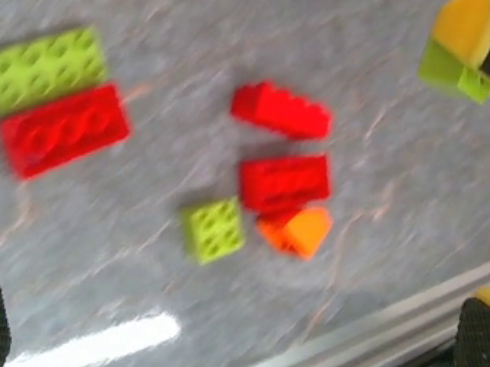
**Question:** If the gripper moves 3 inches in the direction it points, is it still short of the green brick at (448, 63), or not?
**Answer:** Yep.

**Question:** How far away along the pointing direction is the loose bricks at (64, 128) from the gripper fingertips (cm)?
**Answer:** About 19.5 centimeters.

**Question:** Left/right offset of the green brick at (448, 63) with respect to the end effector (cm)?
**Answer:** My estimate is 8.9 centimeters right.

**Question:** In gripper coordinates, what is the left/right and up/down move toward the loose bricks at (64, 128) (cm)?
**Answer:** Shift 8.8 centimeters left and 7.3 centimeters down.

